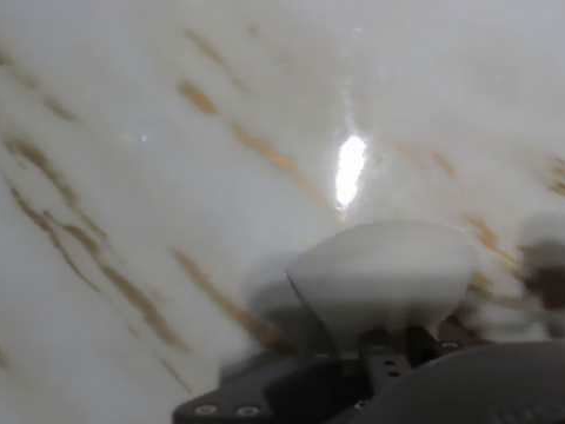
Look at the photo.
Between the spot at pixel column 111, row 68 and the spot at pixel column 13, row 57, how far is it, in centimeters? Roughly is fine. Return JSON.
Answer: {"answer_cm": 4}
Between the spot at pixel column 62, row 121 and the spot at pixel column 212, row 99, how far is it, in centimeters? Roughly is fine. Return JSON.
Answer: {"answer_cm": 6}
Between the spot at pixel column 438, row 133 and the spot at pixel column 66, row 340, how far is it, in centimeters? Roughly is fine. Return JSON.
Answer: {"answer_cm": 18}
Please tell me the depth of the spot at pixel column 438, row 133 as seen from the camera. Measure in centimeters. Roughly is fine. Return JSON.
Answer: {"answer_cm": 22}
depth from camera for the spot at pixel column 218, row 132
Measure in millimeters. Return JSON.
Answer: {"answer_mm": 227}
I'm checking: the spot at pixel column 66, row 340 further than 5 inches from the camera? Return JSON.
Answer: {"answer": true}
